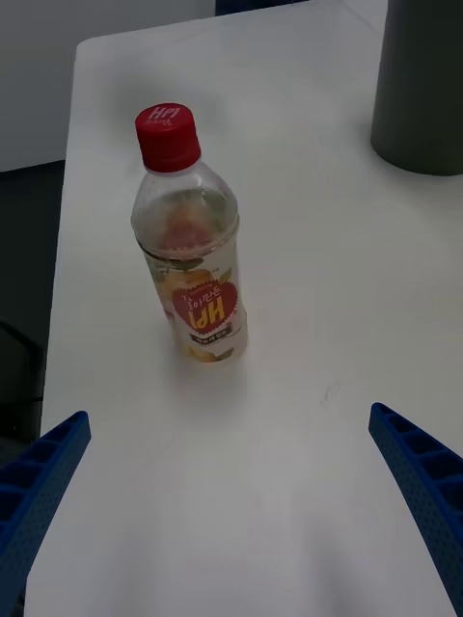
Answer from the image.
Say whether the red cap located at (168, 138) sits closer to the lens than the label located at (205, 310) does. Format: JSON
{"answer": true}
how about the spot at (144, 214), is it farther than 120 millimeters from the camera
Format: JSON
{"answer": true}
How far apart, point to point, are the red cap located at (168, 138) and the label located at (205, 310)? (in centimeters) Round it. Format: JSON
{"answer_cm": 12}
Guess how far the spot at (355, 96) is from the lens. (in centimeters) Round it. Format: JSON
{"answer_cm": 59}
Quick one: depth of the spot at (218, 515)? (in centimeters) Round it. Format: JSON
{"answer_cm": 26}
